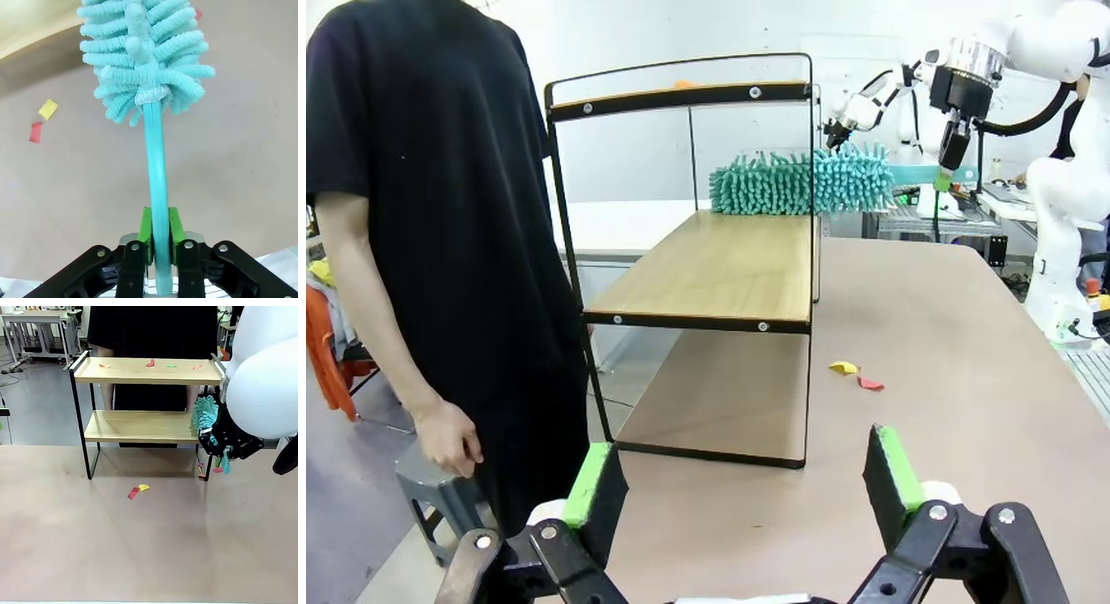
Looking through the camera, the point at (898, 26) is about 2.72 m away.
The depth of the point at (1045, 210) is 0.78 m.
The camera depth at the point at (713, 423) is 0.50 m.
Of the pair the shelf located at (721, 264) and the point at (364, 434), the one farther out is the point at (364, 434).
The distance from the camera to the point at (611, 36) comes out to 2.14 m.
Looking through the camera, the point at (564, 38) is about 1.71 m away.
